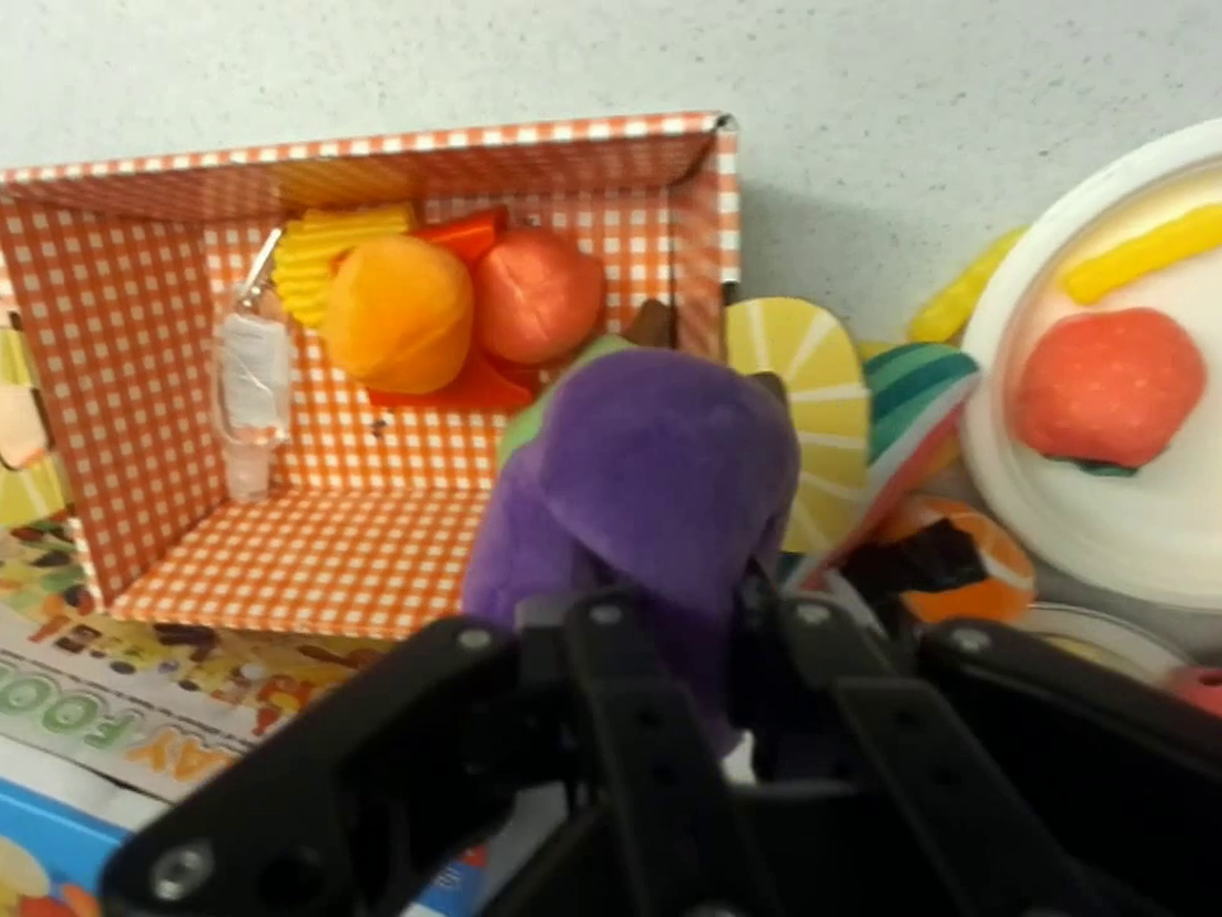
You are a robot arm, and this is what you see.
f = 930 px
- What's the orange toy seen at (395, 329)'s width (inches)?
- 1.9 inches
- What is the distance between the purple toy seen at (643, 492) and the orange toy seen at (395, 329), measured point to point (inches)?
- 7.1 inches
